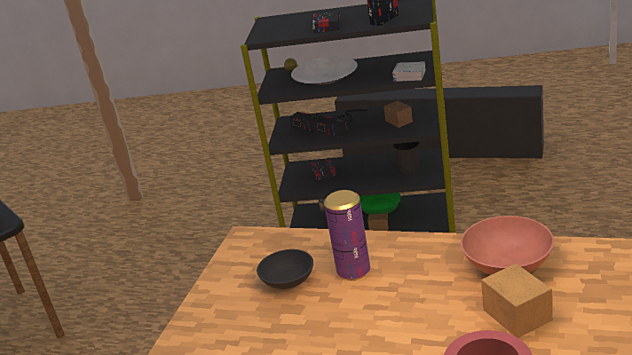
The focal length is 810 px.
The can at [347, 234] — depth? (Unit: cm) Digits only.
119.0
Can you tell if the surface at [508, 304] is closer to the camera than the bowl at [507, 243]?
yes
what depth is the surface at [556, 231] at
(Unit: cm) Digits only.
285.1
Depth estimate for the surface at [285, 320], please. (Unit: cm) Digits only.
117.6
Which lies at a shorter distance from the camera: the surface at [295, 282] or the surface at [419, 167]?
surface at [295, 282]
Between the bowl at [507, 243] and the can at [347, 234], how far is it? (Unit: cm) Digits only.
25.2
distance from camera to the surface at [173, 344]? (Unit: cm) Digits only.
116.9
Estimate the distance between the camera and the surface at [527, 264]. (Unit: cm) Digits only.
113.0
